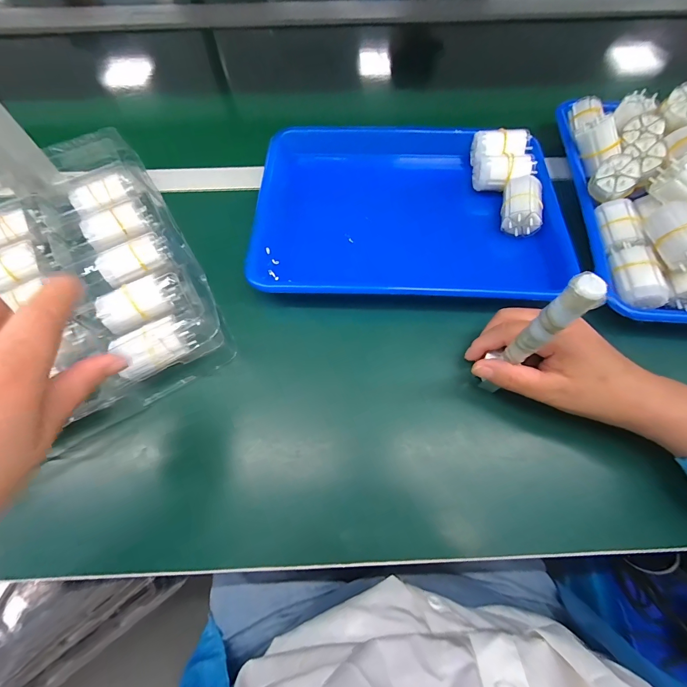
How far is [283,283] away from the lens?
0.352 metres

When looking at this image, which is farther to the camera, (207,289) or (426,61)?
(426,61)

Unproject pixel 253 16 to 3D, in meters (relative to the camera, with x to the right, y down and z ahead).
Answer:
(-0.308, -1.116, 1.133)

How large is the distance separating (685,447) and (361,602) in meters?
0.290

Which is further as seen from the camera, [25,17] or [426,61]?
[426,61]

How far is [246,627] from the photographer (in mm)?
373

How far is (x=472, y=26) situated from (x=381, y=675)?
1708mm

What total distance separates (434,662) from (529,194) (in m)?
0.408

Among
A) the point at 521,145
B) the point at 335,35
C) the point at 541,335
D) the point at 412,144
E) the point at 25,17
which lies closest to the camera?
the point at 541,335

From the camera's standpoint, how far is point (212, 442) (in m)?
0.448

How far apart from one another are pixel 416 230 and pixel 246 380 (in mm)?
310

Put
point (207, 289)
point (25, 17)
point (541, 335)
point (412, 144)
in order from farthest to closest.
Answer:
point (25, 17) > point (412, 144) > point (207, 289) > point (541, 335)

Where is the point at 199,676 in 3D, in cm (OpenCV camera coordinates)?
(-13.5, 31.2, 32.7)

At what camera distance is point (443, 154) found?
0.429 meters

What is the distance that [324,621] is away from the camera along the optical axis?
0.310m

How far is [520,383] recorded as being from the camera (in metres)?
0.260

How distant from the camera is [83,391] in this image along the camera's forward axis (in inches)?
7.64

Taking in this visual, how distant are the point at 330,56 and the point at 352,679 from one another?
176.0 cm

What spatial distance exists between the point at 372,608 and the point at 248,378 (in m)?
0.304

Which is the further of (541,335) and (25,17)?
(25,17)

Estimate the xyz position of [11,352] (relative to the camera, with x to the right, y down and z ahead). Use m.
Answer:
(-0.146, 0.004, 0.152)

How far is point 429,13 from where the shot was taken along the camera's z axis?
3.376 feet

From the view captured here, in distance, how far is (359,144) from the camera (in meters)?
0.453
